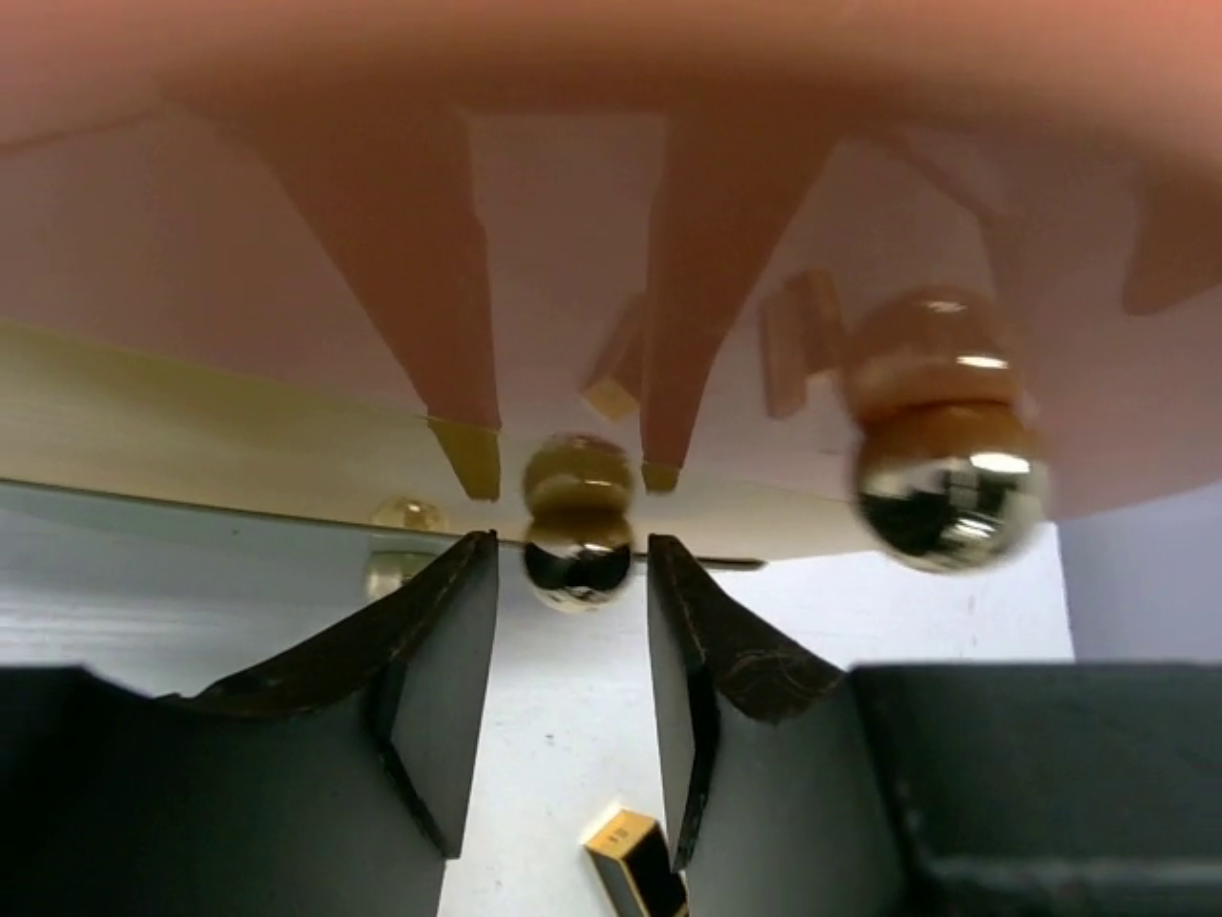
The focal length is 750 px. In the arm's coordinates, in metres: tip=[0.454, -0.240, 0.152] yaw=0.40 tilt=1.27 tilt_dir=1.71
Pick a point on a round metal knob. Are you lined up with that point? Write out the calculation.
Round metal knob: at (948, 478)
Where the gripper would land, going straight down: (569, 549)
Offset right in the picture ≈ -0.009 m, after correcting for the viewing angle (in raw pixels, the point is right of the landing spot)
Offset up in the picture ≈ -0.004 m
Picture right, in the arm's axes = (cos(yaw), sin(yaw)) = (cos(0.40), sin(0.40)) = (0.921, 0.389)
Picture up, in the arm's axes = (-sin(yaw), cos(yaw)) = (-0.389, 0.921)
Move = offset right × picture right + offset up × picture up = -0.009 × (0.921, 0.389) + (-0.004) × (-0.389, 0.921) = (-0.007, -0.007) m
Goal = tip + move = (0.454, -0.240) + (-0.007, -0.007) = (0.447, -0.247) m
Distance to move = √((-0.007)² + (-0.007)²) = 0.010 m
Lined up (within 0.02 m)? 0.010 < 0.02, so yes
